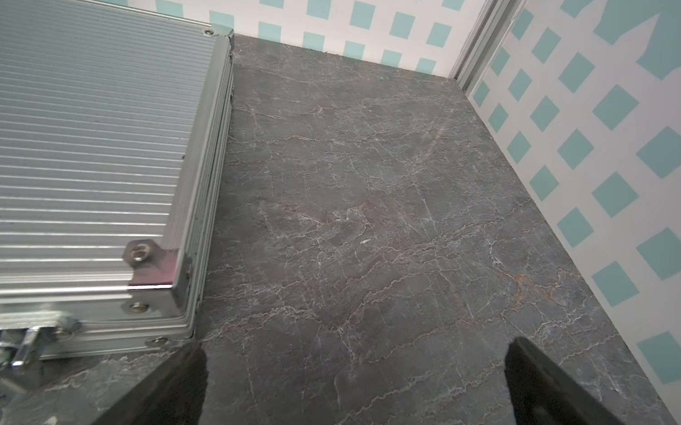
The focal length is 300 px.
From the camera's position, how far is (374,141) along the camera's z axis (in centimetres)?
30.7

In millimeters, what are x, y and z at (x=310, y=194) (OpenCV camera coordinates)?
(-24, -14, 242)

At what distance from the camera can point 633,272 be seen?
266 mm

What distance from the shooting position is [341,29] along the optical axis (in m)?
0.42

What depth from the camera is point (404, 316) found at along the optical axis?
201mm

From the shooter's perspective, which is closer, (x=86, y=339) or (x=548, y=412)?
(x=548, y=412)

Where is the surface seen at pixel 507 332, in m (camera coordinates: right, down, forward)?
(0.116, 0.077, 0.212)

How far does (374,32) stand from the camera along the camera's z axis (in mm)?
429

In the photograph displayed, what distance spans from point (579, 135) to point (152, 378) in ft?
1.31

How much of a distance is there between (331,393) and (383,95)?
0.31m

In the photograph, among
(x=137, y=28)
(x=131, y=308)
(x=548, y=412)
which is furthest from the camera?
(x=137, y=28)

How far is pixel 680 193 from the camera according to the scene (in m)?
0.23

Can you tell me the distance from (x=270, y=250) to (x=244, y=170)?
0.07 meters

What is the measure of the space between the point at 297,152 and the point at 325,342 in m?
0.15

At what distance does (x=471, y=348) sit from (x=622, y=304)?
192mm

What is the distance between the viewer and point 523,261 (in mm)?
256

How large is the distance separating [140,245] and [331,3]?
15.41 inches

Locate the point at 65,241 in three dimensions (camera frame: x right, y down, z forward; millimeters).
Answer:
(-104, 10, 120)

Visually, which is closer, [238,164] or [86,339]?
[86,339]

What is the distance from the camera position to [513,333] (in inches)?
8.36

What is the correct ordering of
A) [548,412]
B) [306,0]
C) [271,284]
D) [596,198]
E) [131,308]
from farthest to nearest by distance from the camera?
[306,0], [596,198], [271,284], [131,308], [548,412]

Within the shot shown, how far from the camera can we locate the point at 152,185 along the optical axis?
0.468 ft
